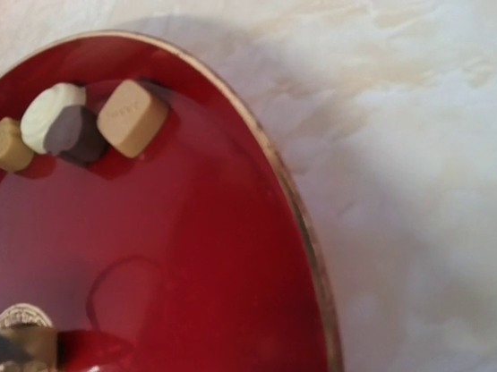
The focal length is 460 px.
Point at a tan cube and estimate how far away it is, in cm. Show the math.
Position in the image: (132, 115)
Edge pixels: (111, 144), (150, 92)
Size in the image = sqrt((150 - 111)^2 + (144 - 92)^2) = 65 px
Physical size ≈ 2.5 cm
Distance = focal length * physical size / size in the image = 460 * 2.5 / 65 = 17.7 cm
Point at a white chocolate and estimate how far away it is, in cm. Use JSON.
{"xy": [61, 96], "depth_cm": 19.9}
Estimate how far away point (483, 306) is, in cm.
9.9
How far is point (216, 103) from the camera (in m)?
0.15
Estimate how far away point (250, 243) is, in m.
0.14
